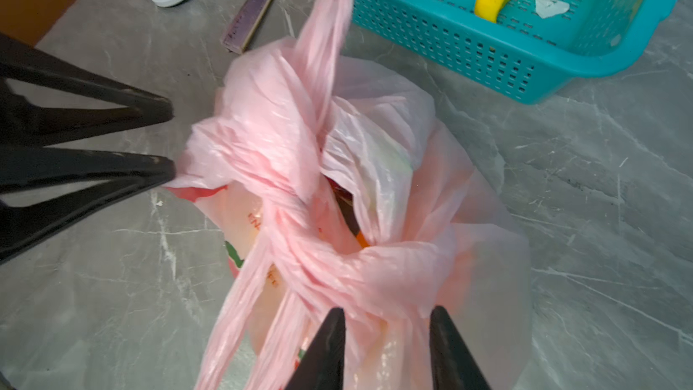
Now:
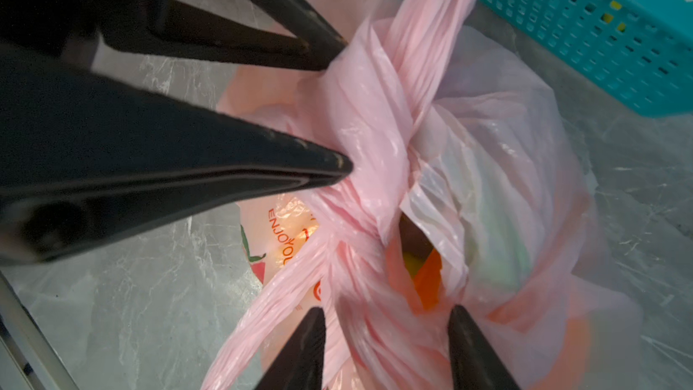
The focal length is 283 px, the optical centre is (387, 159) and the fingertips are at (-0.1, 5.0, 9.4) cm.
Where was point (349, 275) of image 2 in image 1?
[284, 238]
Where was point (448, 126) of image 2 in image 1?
[339, 106]
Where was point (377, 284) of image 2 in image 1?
[306, 237]
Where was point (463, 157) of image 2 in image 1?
[351, 124]
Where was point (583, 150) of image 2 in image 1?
[489, 138]
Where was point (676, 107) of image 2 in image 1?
[539, 92]
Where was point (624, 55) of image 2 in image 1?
[491, 62]
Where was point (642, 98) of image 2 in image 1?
[517, 91]
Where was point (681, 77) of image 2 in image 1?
[526, 70]
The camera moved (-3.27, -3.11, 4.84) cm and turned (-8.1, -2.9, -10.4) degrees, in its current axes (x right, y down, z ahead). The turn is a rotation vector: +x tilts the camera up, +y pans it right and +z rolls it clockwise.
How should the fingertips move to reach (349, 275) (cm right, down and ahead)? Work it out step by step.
In image 1: (284, 238)
Lens distortion: small
Corrected for the turn = (284, 238) rotated by (8.1, 2.9, 10.4) degrees = (294, 178)
Parallax in y = 178 − 275 = -97 px
Pixels from centre = 178 − 159 = 19 px
Depth = (focal length × move down − pixels from centre × move ahead) ÷ parallax = (283 × (-3.11) − 19 × 4.84) ÷ (-97) = (-880.13 − 91.96) ÷ (-97) = -972.09 ÷ (-97) = 10.0 cm
Right of the camera ≈ -1.3 cm
Down from the camera ≈ 3.8 cm
From the fingertips = (right, down, depth) − fingertips = (-1.3, 3.8, 10.0) − (-0.1, 5.0, 9.4) = (-1.2, -1.2, 0.6) cm
Between the fingers? maybe
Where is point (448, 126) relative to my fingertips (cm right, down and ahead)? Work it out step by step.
In image 1: (339, 106)
Lens distortion: small
Corrected for the turn = (339, 106) rotated by (8.1, 2.9, 10.4) degrees = (366, 57)
Parallax in x = 366 − 448 = -82 px
Pixels from centre = 366 − 387 = -21 px
Depth = (focal length × move right − pixels from centre × move ahead) ÷ parallax = (283 × (-3.27) − (-21) × 4.84) ÷ (-82) = (-925.41 − (-101.64)) ÷ (-82) = -823.77 ÷ (-82) = 10.0 cm
Right of the camera = (x − centre x) × depth ÷ focal length = (448 − 387) × 10.0 ÷ 283 = 2.2 cm
Down from the camera = (y − centre y) × depth ÷ focal length = (126 − 159) × 10.0 ÷ 283 = -1.2 cm
From the fingertips = (right, down, depth) − fingertips = (2.2, -1.2, 10.0) − (-0.1, 5.0, 9.4) = (2.3, -6.2, 0.6) cm
Between the fingers? no
